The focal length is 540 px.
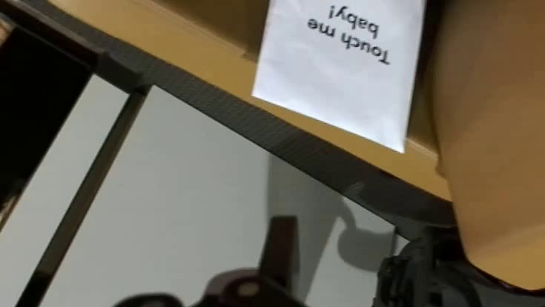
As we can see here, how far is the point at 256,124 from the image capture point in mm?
2071

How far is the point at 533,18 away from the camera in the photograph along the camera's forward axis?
2.058 ft

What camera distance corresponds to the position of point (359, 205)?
7.871 feet

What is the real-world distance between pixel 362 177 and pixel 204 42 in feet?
5.095

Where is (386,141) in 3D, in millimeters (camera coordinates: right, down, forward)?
(157, -17, 736)

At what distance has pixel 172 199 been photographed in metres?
1.944

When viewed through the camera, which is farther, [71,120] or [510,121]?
[71,120]

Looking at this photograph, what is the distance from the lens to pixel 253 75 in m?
0.751

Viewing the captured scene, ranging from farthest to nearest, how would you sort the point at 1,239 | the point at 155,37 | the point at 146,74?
the point at 146,74, the point at 1,239, the point at 155,37

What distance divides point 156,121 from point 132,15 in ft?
4.329

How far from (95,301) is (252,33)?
124.1 centimetres

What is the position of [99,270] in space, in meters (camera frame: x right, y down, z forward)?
(-0.523, 0.361, 1.741)

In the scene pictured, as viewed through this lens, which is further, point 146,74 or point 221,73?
point 146,74

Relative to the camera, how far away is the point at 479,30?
725mm

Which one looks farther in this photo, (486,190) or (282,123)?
(282,123)

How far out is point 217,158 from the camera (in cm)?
210.2

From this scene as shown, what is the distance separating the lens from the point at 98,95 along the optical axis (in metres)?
1.935

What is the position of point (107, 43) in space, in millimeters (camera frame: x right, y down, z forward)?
(-532, -360, 1912)

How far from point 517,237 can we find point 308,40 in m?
0.373

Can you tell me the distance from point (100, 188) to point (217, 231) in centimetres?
42.0

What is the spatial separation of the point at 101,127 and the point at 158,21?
125.5 centimetres

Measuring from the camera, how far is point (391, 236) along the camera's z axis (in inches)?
96.38

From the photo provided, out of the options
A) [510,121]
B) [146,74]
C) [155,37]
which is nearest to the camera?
[510,121]
